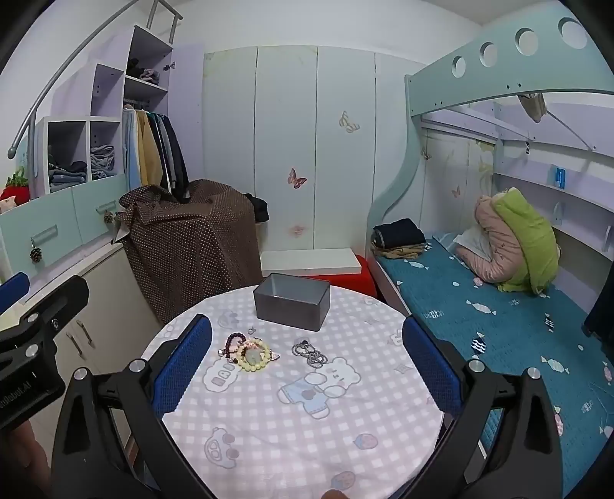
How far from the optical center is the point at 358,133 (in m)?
1.401

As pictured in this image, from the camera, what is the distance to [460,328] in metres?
0.783

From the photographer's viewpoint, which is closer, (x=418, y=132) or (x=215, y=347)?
(x=215, y=347)

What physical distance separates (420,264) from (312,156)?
958 mm

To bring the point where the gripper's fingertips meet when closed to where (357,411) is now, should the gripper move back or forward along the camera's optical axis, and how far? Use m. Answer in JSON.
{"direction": "forward", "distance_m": 0.154}

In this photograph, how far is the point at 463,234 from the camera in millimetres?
1322

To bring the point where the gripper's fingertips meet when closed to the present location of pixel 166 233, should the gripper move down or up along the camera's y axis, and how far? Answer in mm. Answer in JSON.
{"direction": "up", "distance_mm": 104}

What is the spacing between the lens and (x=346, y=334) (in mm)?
451

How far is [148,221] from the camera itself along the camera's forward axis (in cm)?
81.9

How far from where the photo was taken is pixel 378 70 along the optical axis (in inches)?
48.02

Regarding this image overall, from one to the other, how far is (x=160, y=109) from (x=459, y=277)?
7.116 ft

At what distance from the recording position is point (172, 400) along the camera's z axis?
0.063 metres

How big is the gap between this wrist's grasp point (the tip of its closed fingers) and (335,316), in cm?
39.4

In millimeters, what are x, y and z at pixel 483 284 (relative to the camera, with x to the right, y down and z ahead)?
(1007, 195, 1068)

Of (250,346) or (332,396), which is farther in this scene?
(250,346)

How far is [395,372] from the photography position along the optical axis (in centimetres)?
34.5

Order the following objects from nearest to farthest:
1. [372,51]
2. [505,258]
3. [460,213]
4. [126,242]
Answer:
[126,242]
[505,258]
[372,51]
[460,213]

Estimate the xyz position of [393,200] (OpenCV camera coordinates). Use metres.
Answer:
(0.603, -0.347, 1.549)

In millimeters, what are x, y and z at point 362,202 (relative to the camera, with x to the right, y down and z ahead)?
(380, -327, 1578)

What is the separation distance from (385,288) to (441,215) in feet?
2.725

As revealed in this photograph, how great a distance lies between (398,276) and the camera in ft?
3.972

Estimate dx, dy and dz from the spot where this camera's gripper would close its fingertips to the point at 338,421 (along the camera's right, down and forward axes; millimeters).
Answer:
(44, 205, 140)

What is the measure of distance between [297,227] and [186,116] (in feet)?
3.606

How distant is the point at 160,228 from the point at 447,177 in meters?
1.841

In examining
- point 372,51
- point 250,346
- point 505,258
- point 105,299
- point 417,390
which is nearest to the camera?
point 417,390

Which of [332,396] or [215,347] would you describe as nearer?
[332,396]

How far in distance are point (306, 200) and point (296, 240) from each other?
11.36 inches
